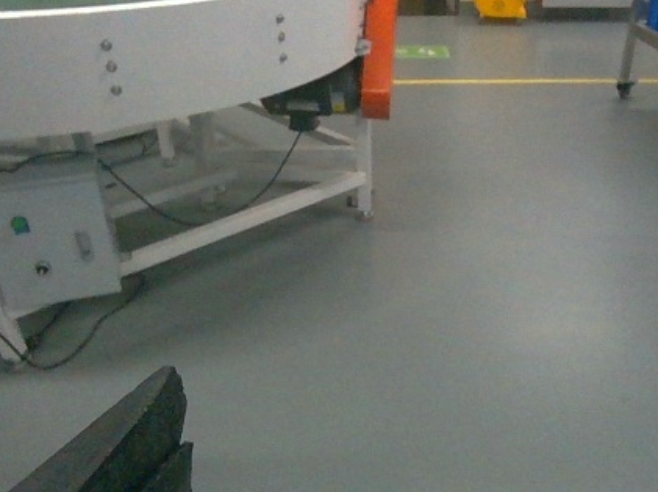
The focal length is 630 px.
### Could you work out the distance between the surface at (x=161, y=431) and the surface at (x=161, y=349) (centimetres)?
Around 165.5 centimetres, point to point.

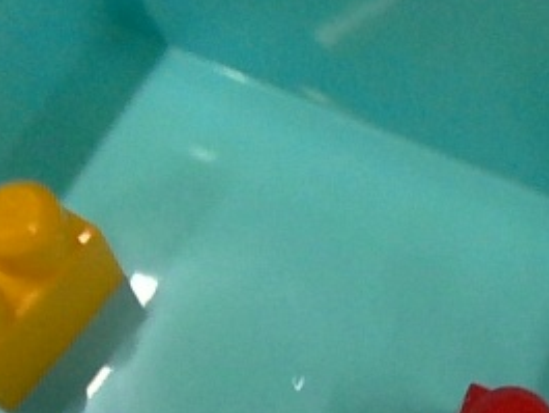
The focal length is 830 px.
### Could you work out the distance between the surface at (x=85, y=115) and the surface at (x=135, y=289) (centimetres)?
Around 8.2 centimetres, point to point.

